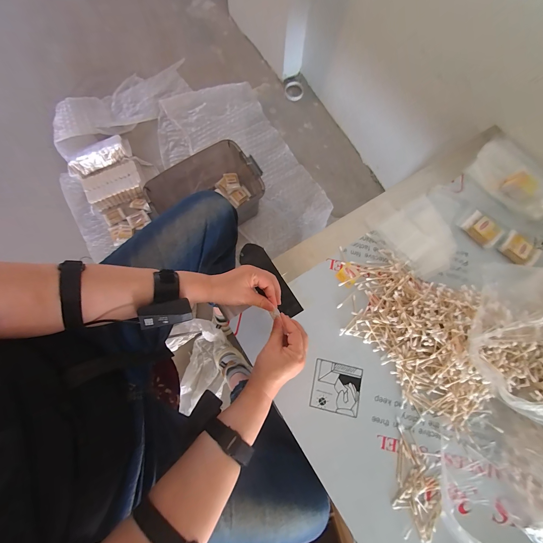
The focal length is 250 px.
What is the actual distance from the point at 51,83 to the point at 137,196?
2.526 ft

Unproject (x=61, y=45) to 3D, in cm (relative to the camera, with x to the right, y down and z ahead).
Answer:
(-88.4, -95.5, 107.3)

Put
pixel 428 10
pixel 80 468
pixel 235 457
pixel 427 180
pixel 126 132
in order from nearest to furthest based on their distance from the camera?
pixel 80 468 → pixel 235 457 → pixel 427 180 → pixel 428 10 → pixel 126 132

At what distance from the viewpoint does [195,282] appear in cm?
40.7

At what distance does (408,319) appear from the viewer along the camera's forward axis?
0.482 metres

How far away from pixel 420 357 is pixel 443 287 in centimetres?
14.3

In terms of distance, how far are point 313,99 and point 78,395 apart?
1282 millimetres

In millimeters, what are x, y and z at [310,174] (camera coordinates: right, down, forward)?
(162, -406, 1069)

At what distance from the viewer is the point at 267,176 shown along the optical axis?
1047mm

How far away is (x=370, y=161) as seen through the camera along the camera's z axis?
108.3cm

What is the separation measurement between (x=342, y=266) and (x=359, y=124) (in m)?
0.854

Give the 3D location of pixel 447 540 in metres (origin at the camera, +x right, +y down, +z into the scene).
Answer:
(0.301, 0.461, 0.435)

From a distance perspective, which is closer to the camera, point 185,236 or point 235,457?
point 235,457

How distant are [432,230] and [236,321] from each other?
1.452 ft

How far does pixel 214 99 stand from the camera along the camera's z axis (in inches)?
42.93

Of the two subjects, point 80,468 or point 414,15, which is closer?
point 80,468

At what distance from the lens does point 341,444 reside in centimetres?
47.0

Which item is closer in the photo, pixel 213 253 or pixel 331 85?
pixel 213 253

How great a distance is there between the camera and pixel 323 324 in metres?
0.513

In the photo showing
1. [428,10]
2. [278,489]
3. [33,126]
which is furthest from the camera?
[33,126]

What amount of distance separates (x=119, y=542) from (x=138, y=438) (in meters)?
0.105

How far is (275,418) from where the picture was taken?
1.923ft

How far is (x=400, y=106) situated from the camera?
101.2 cm
